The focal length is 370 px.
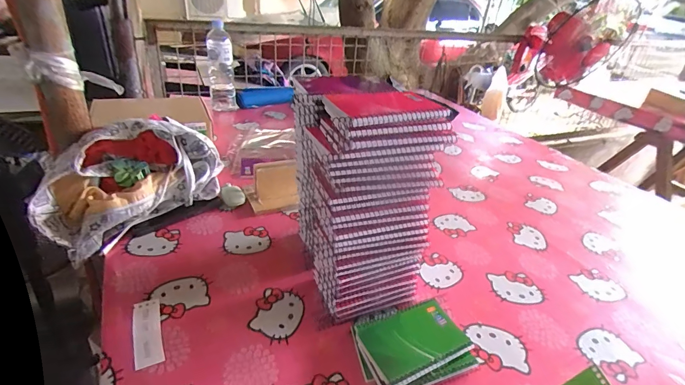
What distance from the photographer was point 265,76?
160.7 cm

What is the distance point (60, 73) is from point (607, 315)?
0.957 meters

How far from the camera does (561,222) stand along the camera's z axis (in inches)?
31.86

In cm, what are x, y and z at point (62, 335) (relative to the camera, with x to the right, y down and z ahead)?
(-99.2, 50.7, 132.7)

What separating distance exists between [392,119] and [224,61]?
0.892m

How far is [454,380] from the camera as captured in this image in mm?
452

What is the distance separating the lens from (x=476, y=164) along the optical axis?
1035 mm

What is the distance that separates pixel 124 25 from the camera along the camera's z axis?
110.6 cm

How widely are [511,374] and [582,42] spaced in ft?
5.224

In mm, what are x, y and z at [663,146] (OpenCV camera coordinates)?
(1480, -212, 1731)

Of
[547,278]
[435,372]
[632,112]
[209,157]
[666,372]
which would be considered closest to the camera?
[435,372]

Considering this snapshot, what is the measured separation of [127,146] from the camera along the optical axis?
0.681 metres

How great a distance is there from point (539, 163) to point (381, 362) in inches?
33.25

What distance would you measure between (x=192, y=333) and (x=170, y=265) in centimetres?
14.6

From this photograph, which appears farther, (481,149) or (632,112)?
(632,112)

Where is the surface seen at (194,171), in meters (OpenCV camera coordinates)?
(-0.290, -0.041, 0.735)

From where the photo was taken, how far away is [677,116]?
5.408 feet

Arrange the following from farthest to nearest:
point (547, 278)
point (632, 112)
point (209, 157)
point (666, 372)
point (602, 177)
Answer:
point (632, 112) → point (602, 177) → point (209, 157) → point (547, 278) → point (666, 372)

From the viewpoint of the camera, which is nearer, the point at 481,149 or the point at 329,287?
the point at 329,287

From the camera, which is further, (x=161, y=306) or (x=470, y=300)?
(x=470, y=300)

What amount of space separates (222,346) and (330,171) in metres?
0.266

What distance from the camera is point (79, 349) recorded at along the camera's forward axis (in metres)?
1.328

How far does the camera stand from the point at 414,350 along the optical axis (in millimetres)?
469
